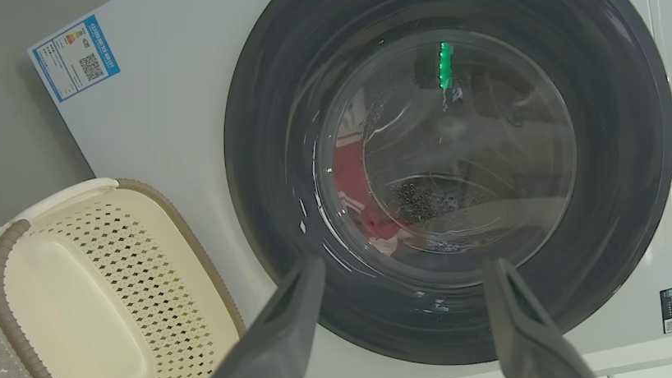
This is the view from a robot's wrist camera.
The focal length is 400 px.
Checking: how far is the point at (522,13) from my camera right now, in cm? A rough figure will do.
about 35 cm
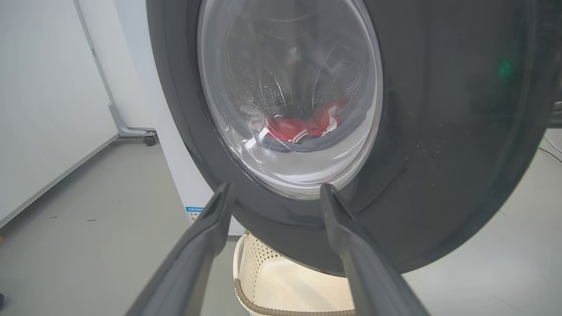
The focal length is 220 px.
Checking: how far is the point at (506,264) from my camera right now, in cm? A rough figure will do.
about 57 cm
